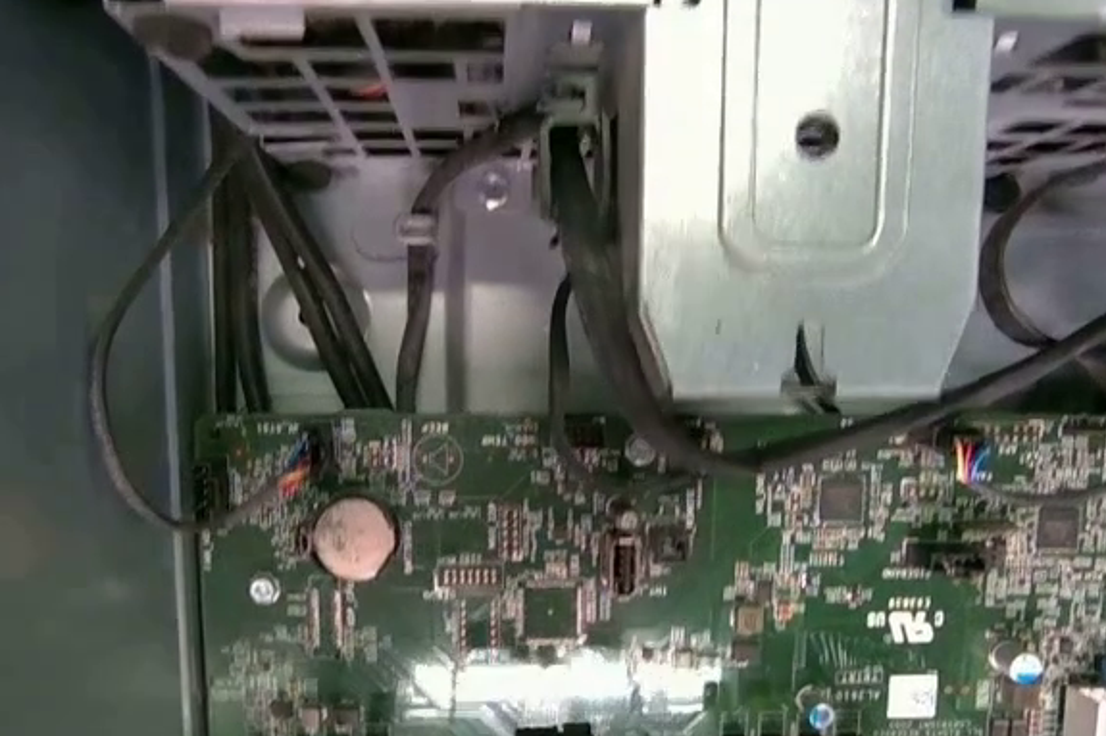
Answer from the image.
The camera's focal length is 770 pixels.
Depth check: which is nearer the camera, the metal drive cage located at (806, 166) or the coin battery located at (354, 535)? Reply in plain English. The metal drive cage is the nearer one.
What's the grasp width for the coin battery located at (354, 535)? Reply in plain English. Best guess: 21 mm.
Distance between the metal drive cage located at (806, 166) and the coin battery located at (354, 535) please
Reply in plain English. Close to 128 mm.
